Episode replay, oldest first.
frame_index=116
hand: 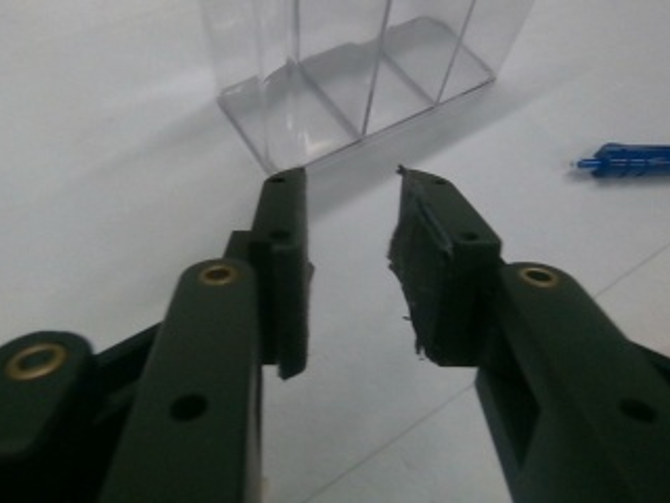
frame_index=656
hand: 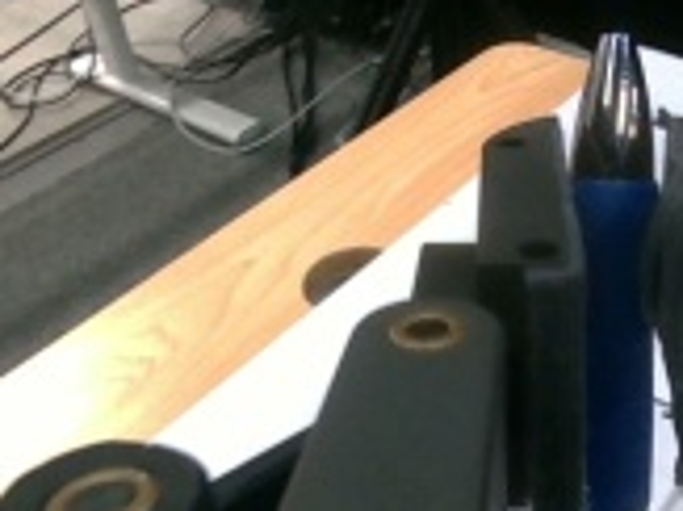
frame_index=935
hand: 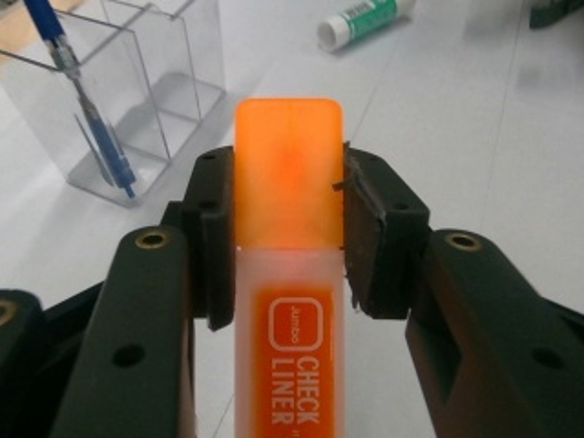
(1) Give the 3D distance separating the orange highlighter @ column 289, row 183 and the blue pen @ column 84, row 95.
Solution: Around 5.0 in.
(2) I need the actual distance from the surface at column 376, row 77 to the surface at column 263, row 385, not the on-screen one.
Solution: Around 11.2 in.
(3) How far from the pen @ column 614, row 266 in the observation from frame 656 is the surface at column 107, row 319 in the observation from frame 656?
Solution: Around 14.7 in.
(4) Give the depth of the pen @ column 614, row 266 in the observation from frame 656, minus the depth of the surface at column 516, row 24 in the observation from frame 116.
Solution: -4.6 in.
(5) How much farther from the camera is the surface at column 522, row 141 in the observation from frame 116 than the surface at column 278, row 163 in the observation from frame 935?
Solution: 4.4 in.
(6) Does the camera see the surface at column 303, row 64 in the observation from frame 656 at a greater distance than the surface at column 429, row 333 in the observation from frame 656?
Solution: Yes.
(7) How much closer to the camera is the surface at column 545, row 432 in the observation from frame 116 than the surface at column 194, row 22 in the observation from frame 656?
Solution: 82.5 in.
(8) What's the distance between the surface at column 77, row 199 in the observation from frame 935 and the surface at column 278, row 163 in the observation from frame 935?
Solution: Around 7.9 in.
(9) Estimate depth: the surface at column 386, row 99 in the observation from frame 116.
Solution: Around 7.8 in.
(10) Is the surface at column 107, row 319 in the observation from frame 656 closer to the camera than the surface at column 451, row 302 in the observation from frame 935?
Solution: No.
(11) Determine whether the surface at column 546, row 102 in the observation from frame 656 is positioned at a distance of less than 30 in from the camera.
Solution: Yes.
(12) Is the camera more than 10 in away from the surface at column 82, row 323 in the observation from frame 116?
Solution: No.
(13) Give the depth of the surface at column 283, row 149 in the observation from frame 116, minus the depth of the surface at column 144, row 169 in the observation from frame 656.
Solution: -60.8 in.
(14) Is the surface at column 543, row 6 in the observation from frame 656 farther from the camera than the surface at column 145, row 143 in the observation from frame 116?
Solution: Yes.
